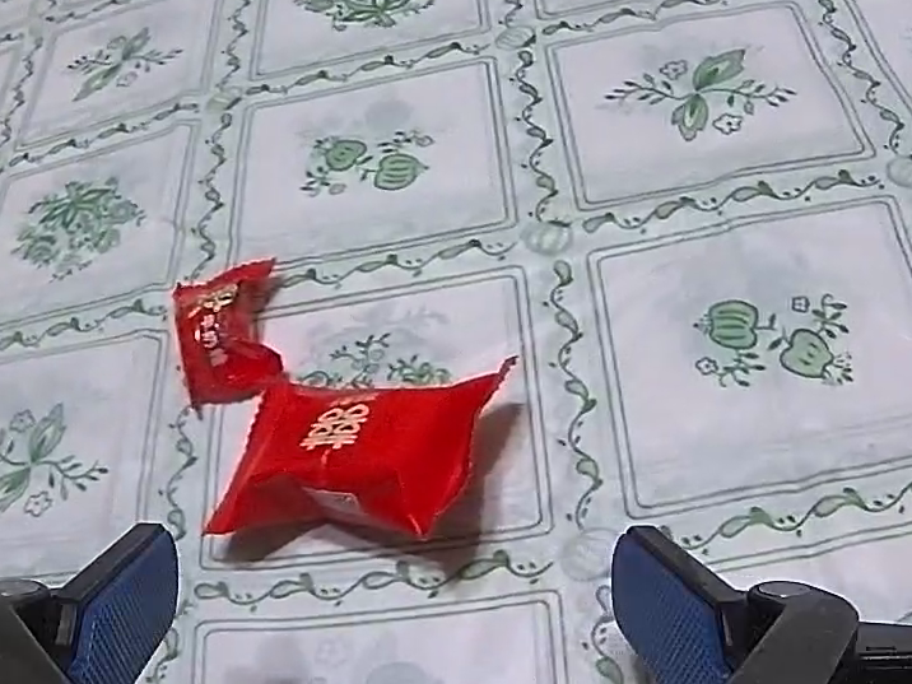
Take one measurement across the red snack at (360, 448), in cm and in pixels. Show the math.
Physical size: about 3.0 cm
Edge pixels: (355, 389), (367, 524)
Size in pixels = sqrt((367 - 355)^2 + (524 - 389)^2) = 136 px
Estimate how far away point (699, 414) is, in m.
0.209
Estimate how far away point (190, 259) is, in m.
0.280
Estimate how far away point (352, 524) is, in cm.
21.8
